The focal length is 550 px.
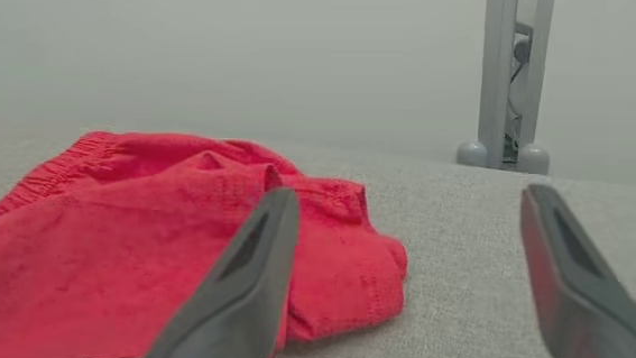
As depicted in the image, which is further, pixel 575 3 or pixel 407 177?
pixel 575 3

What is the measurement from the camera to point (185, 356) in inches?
3.08

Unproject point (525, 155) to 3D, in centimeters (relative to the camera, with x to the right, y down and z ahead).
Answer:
(25.7, -2.9, 65.7)

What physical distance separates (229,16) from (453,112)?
30.7cm

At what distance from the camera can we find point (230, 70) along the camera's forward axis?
0.743 metres

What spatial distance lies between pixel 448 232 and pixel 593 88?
396 mm

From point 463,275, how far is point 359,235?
59 mm

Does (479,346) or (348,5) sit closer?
(479,346)

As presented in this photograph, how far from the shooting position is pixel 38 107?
0.876m

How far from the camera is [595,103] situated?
0.604m

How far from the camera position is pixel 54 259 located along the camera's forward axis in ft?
0.806

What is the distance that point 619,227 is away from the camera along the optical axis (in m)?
0.311

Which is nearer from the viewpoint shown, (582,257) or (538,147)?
(582,257)

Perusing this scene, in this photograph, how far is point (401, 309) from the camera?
255 mm

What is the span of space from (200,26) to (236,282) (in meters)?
0.689

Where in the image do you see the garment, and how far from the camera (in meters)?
[22,313], 0.240 meters

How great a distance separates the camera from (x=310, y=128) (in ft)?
2.430

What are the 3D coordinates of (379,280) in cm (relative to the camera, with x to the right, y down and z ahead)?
(2.8, 4.6, 25.1)
